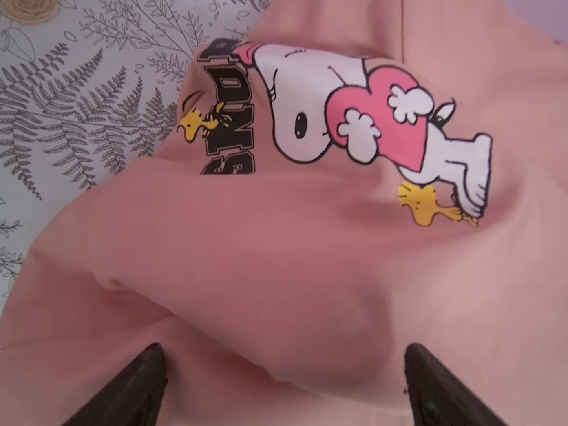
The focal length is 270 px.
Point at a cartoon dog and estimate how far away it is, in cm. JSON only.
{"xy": [370, 112], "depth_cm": 13.8}
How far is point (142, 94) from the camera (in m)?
0.194
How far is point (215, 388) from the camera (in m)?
0.089
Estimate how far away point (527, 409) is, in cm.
13.4
